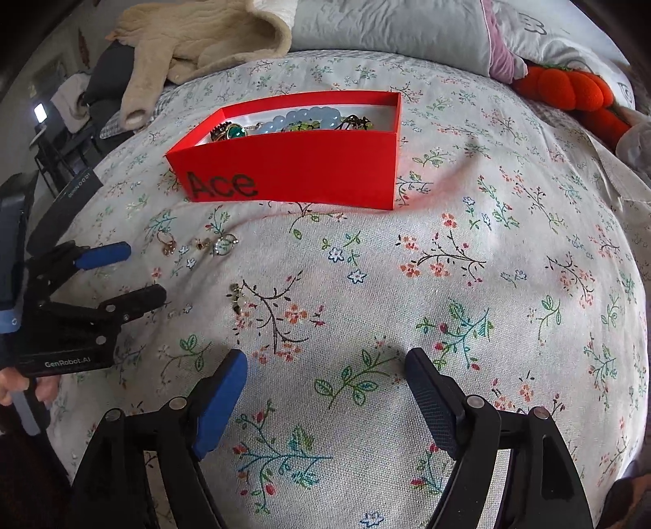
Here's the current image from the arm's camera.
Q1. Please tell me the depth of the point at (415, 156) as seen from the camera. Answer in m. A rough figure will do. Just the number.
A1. 0.19

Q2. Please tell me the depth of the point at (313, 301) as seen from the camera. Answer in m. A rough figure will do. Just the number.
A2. 0.13

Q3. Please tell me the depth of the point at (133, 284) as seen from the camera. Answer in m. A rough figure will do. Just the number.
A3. 0.16

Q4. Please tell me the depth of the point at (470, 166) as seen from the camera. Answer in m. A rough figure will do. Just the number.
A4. 0.18

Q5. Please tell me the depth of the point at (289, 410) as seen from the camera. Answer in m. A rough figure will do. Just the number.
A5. 0.10

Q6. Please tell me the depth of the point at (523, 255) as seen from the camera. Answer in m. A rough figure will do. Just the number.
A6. 0.14

